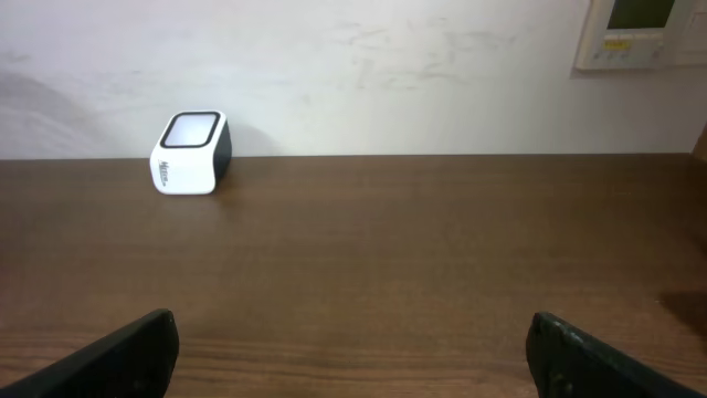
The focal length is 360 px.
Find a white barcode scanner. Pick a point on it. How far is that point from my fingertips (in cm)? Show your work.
Where the fingertips would meet: pixel (349, 329), depth ≈ 9.5 cm
White barcode scanner: pixel (190, 158), depth ≈ 49.1 cm
Ahead = object depth - fingertip depth = 49.1 - 9.5 = 39.6 cm
Right of the fingertips ≈ -21.9 cm
Down from the fingertips ≈ -8.8 cm
Distance = √(ahead² + right² + down²) = √(39.6² + (-21.9)² + (-8.8)²) = 46.1 cm
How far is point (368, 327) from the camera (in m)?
0.305
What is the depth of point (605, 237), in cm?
41.1
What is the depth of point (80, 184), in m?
0.553
